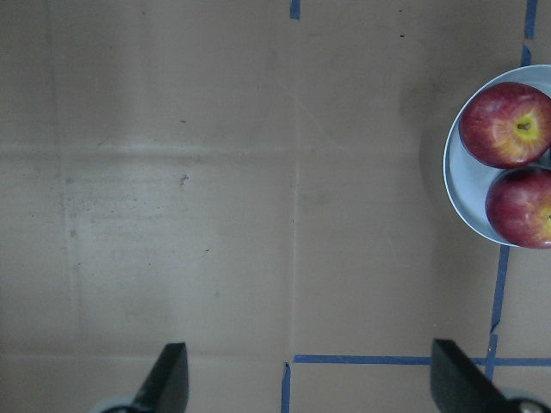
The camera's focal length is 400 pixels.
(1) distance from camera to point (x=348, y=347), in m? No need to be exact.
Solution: 0.45 meters.
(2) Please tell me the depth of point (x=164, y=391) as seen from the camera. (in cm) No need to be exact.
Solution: 12 centimeters.
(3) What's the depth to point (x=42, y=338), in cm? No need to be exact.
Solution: 45 centimeters.
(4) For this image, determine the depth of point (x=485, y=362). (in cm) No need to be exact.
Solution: 45 centimeters.
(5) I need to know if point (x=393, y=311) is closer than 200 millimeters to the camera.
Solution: No.
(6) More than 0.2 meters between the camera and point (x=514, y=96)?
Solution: Yes.
